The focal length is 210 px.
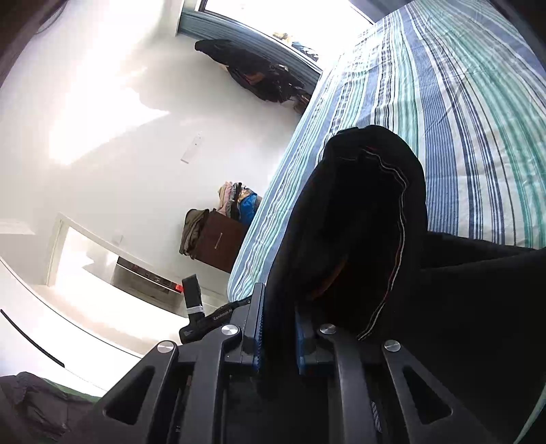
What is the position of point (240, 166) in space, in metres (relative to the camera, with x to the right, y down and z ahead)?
(-0.390, -0.724, 2.130)

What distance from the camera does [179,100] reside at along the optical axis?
1790 millimetres

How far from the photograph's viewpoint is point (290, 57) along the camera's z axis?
75.54 inches

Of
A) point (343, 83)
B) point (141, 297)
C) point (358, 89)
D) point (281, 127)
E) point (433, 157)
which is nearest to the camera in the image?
point (433, 157)

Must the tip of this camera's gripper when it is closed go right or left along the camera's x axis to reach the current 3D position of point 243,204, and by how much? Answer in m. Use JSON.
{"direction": "left", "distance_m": 0.279}

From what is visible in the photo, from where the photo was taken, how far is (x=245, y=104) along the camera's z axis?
2.15 m

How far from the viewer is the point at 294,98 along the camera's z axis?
2247mm

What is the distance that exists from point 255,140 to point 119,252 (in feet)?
6.13

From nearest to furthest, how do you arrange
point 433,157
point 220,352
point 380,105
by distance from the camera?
point 220,352 < point 433,157 < point 380,105

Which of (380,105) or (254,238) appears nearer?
(380,105)

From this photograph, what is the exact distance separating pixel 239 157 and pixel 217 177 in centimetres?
33.1

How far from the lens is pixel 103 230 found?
59.85 inches

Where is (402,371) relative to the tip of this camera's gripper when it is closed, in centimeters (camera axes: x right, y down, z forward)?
(4.1, 1.0, -7.9)

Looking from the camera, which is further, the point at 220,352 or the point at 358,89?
the point at 358,89

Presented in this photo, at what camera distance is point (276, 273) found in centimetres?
10.0

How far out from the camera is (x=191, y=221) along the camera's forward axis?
167.7cm

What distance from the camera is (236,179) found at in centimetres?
211.2

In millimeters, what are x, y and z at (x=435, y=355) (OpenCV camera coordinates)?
(137, 104, 120)

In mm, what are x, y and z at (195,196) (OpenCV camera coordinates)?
(-800, -374, 1928)

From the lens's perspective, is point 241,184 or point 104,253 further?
point 104,253

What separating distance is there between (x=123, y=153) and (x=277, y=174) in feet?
5.87

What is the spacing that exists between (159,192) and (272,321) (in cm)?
206.8

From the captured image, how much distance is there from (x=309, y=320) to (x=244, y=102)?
2644mm

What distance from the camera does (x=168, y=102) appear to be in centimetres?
173.5

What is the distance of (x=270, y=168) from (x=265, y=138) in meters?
0.39

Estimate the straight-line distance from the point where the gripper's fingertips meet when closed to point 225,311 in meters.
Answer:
0.21

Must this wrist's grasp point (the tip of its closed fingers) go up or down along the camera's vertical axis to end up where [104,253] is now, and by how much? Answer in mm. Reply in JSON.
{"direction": "down", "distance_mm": 254}
